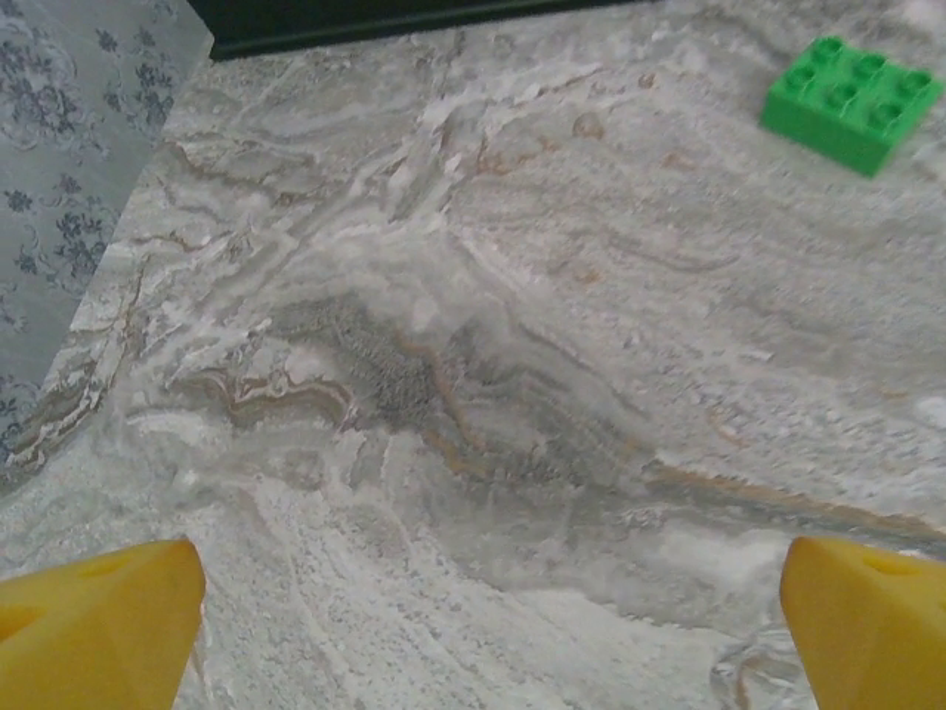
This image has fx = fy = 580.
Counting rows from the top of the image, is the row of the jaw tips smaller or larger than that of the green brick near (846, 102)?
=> larger
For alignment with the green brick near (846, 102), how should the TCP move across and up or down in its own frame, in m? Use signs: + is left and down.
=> -0.126, -0.065
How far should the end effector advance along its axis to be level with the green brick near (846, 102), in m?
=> 0.154
